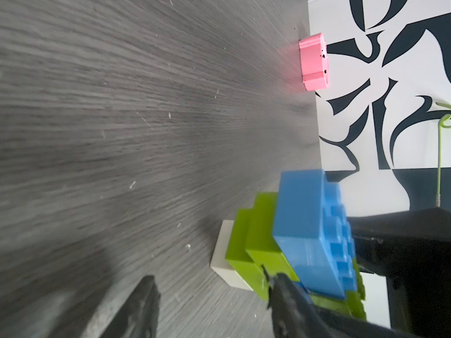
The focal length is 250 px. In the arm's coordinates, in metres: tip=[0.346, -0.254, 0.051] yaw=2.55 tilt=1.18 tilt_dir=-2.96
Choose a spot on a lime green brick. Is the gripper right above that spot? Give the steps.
Lime green brick: pixel (263, 250)
Where the gripper would land: (146, 278)
Gap right in the picture: about 0.025 m
Gap up in the picture: about 0.011 m
Picture right, in the arm's axes = (cos(yaw), sin(yaw)) = (cos(2.55), sin(2.55)) = (-0.830, 0.558)
Picture up, in the arm's axes = (-sin(yaw), cos(yaw)) = (-0.558, -0.830)
Move = gap right * picture right + gap up * picture up = 0.025 * (-0.830, 0.558) + 0.011 * (-0.558, -0.830) = (-0.027, 0.005) m
Goal = tip + move = (0.346, -0.254) + (-0.027, 0.005) = (0.319, -0.249) m
Length of the move = sqrt((-0.027)^2 + 0.005^2) = 0.027 m
Lined up (within 0.02 m)? 0.027 >= 0.02, so no
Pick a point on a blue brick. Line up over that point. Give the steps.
Blue brick: pixel (312, 227)
Where the gripper would land: (146, 278)
Gap right in the picture: about 0.014 m
Gap up in the picture: about 0.021 m
Picture right, in the arm's axes = (cos(yaw), sin(yaw)) = (cos(2.55), sin(2.55)) = (-0.830, 0.558)
Picture up, in the arm's axes = (-sin(yaw), cos(yaw)) = (-0.558, -0.830)
Move = gap right * picture right + gap up * picture up = 0.014 * (-0.830, 0.558) + 0.021 * (-0.558, -0.830) = (-0.023, -0.010) m
Goal = tip + move = (0.346, -0.254) + (-0.023, -0.010) = (0.323, -0.264) m
Length of the move = sqrt((-0.023)^2 + (-0.010)^2) = 0.025 m
Lined up before moving (within 0.02 m)? 0.025 >= 0.02, so no
